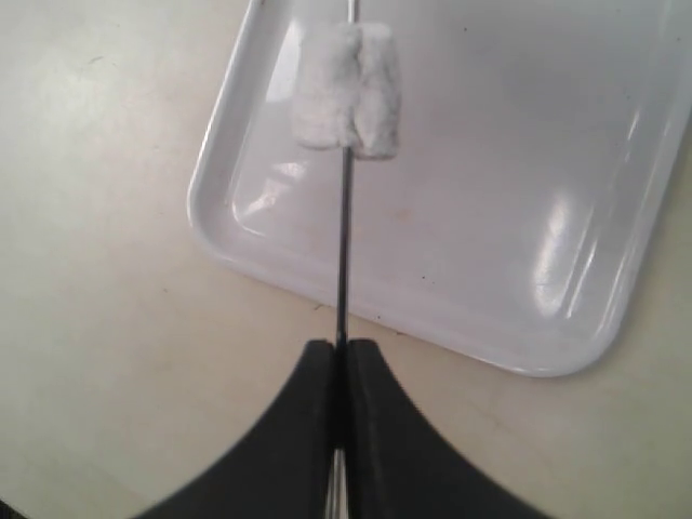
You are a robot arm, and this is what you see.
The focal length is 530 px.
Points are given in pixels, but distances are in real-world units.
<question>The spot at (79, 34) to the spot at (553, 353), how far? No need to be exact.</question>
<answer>It's about 0.29 m.</answer>
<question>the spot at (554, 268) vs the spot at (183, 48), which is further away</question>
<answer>The spot at (183, 48) is farther.</answer>
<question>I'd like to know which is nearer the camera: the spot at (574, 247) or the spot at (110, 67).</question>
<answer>The nearer one is the spot at (574, 247).</answer>
